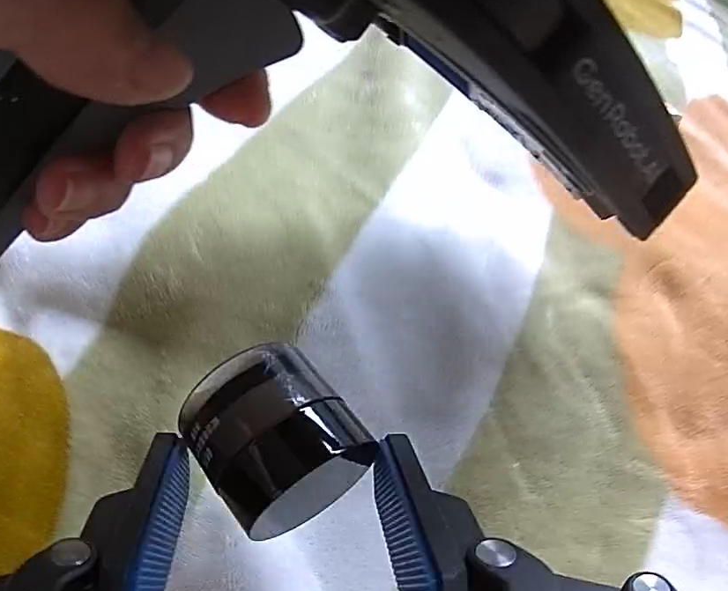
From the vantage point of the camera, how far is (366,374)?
0.180 metres

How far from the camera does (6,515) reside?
143 millimetres

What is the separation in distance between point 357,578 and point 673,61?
428 mm

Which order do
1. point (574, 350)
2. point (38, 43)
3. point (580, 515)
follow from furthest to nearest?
point (574, 350), point (580, 515), point (38, 43)

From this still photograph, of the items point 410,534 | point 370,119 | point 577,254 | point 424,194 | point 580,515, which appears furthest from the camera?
point 370,119

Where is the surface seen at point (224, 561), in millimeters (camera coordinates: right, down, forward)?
(-40, 80, 145)

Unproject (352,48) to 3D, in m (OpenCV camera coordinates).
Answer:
(-0.003, -0.148, 0.302)

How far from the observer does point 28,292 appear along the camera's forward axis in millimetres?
199

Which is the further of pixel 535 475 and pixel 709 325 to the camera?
pixel 709 325

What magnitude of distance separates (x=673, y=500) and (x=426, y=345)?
10.4 centimetres

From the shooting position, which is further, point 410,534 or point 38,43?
point 410,534

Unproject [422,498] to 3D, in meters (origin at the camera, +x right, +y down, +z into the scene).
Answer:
(0.011, 0.036, 0.091)

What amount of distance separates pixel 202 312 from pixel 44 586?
0.449 feet

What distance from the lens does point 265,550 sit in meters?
0.150

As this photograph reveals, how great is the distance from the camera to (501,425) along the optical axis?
17.1 cm

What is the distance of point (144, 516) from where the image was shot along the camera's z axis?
0.264ft

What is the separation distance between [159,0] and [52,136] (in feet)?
0.142

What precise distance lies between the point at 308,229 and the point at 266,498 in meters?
0.126

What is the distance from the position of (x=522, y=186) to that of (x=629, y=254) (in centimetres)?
5.6

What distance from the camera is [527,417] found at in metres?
0.172

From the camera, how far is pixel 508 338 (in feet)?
0.613

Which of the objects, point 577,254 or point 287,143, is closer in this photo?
point 577,254

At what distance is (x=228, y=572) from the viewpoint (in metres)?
0.143
